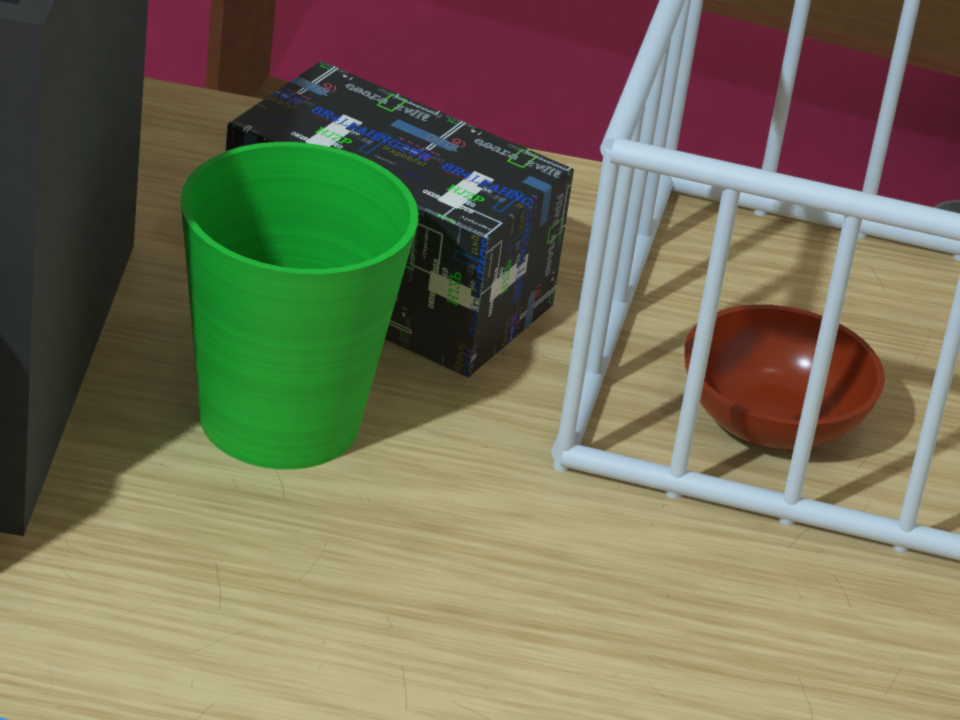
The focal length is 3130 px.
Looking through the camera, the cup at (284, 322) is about 117 centimeters away.
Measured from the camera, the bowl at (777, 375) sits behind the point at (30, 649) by 18 centimeters.
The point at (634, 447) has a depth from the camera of 126 centimeters.
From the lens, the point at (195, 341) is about 121 centimeters away.
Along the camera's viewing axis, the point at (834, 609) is 119 centimeters out.
